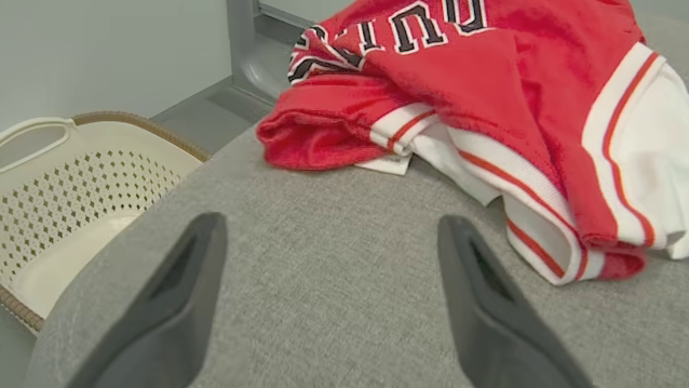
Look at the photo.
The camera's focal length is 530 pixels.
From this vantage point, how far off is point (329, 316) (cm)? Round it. 20 cm
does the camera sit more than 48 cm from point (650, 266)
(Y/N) N
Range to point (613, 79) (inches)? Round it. 11 in
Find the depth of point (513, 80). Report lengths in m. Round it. 0.24 m
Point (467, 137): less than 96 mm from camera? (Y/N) N
